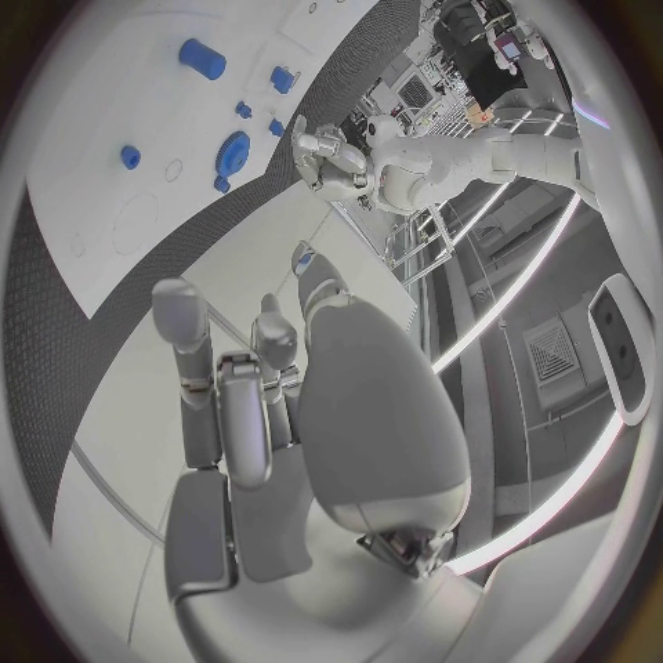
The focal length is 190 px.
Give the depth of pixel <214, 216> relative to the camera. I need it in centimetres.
31.0
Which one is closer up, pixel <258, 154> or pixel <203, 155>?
pixel <203, 155>
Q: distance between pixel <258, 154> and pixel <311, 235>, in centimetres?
100.2
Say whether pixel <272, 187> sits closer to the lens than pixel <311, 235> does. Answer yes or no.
yes
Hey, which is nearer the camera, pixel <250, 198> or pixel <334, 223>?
pixel <250, 198>
